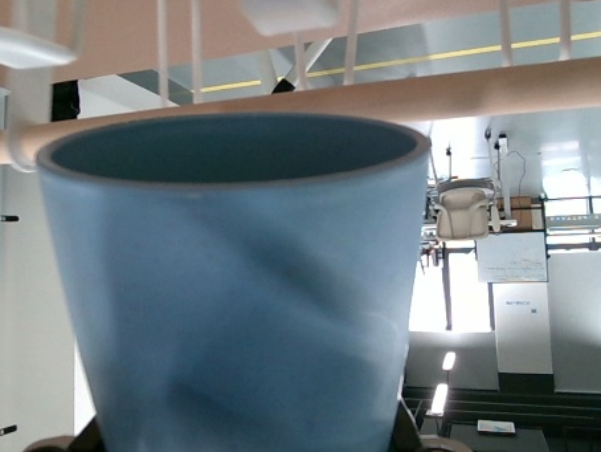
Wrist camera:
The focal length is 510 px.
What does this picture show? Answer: A blue cup fills much of an upside-down view of a room, with white rods and a tan edge near the top and an office chair in the background.
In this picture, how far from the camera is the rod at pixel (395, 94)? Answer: 14.7 cm
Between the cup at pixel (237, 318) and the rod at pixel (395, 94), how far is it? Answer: 8.7 cm
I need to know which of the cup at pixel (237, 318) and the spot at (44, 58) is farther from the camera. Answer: the spot at (44, 58)
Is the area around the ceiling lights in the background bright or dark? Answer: Mostly dark
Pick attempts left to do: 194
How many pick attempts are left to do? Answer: 194 pick attempts
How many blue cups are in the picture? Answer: One
